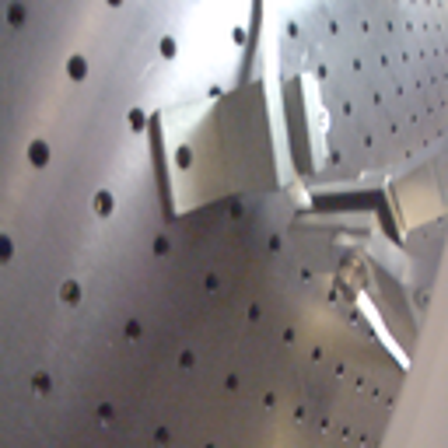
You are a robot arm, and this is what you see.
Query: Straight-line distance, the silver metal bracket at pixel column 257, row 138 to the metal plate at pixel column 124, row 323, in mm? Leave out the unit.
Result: 67
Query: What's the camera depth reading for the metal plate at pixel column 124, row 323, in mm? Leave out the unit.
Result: 122
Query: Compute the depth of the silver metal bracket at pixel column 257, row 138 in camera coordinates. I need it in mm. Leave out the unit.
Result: 127
